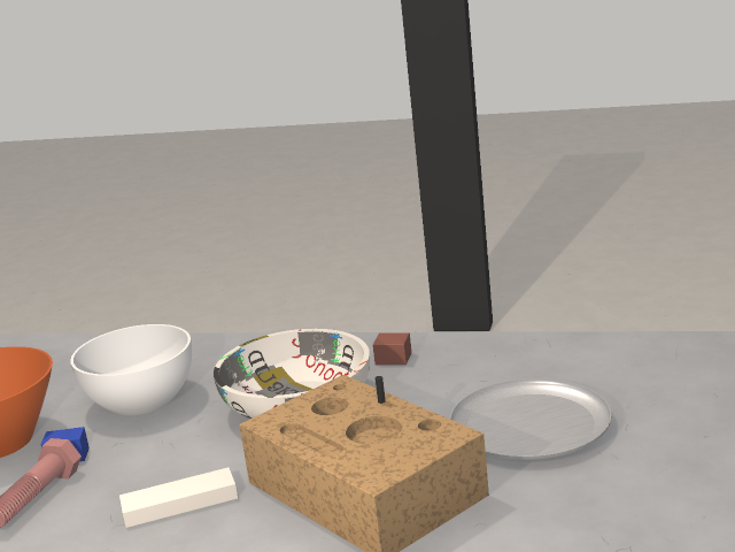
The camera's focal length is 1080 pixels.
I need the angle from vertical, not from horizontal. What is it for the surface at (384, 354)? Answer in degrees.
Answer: 0 deg.
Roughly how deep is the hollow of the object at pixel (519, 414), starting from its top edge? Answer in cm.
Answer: 0.9 cm.
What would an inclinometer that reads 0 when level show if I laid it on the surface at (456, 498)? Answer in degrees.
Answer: 90 deg.
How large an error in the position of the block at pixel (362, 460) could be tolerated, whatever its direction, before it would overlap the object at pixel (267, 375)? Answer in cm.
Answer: 0.7 cm.
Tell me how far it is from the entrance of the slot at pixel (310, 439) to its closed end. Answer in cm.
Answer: 0.4 cm.
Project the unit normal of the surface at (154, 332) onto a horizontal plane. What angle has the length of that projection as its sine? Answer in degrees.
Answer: 86 deg.
